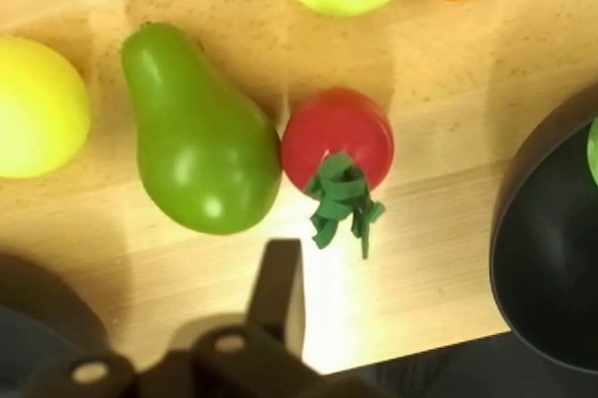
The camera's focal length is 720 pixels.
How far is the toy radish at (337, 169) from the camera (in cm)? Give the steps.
Actual size ~ 4.5 cm
Opposite edges: (282, 161), (384, 177)
Apparent size = sqrt((384 - 282)**2 + (177 - 161)**2) = 103 px
Depth = focal length * actual size / apparent size = 720 * 4.5 / 103 = 31.5 cm
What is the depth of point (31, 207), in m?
0.370
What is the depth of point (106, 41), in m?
0.327
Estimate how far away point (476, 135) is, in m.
0.361
